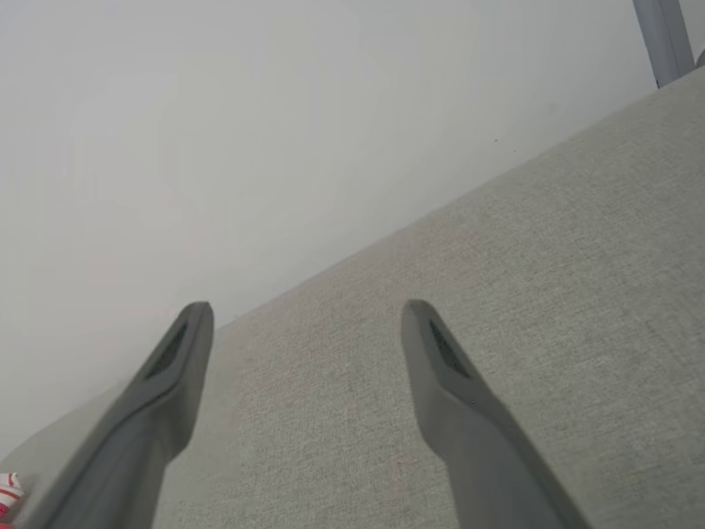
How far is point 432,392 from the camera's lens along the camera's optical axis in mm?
90

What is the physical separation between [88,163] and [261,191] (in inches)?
8.29

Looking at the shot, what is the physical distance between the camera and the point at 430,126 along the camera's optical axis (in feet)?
1.788

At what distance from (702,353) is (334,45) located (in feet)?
1.367

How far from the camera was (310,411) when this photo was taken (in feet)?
1.015

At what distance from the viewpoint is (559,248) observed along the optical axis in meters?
0.297

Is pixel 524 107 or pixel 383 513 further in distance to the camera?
pixel 524 107

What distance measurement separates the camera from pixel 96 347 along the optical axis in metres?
0.685

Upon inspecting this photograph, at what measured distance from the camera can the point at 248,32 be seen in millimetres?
466

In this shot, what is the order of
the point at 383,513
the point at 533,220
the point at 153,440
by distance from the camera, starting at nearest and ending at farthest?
the point at 153,440, the point at 383,513, the point at 533,220

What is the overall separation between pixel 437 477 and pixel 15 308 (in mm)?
667

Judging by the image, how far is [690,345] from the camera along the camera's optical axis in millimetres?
215

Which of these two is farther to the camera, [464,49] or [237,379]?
[464,49]

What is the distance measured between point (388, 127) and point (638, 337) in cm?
37.5

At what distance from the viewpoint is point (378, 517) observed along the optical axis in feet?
0.771

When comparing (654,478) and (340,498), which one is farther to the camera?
(340,498)

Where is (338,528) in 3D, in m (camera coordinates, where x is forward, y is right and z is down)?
(0.241, -0.008, 0.131)

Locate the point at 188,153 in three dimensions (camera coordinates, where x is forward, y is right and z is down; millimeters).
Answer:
(532, -195, -132)

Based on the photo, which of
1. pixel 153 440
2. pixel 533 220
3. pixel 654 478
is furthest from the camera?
pixel 533 220

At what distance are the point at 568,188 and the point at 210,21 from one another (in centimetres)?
37.5

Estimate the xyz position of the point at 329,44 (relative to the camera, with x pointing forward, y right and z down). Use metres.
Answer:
(0.482, -0.024, -0.233)

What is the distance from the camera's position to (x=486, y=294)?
0.987 feet

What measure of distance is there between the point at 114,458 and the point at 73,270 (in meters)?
0.642
